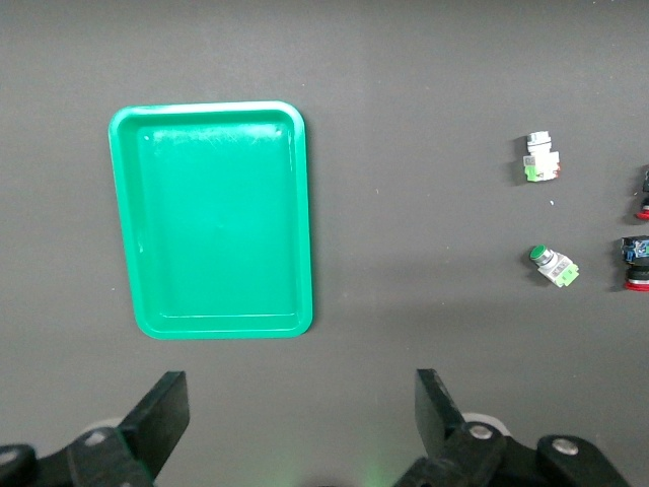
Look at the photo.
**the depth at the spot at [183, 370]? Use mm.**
627

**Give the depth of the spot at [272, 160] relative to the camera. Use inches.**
21.7

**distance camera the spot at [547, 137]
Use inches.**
20.1

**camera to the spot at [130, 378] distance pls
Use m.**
0.633

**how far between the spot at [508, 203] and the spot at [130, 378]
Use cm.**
64.5

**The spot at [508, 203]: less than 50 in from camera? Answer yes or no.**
yes

